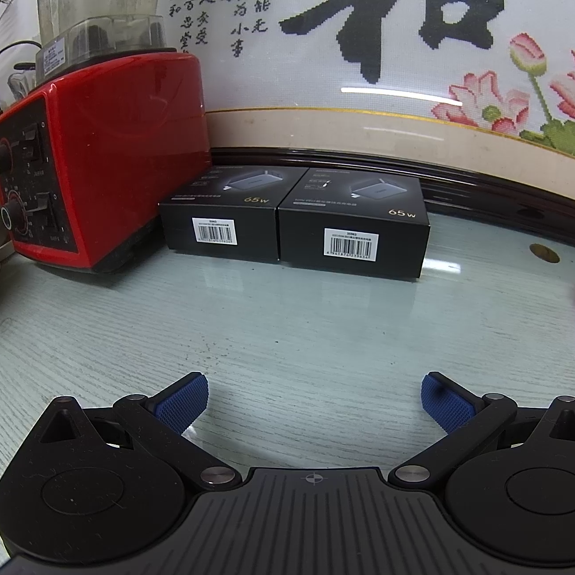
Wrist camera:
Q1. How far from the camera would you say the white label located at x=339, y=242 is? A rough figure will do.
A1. 0.22 m

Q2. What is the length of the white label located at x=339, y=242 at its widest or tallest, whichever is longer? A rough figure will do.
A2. 0.04 m

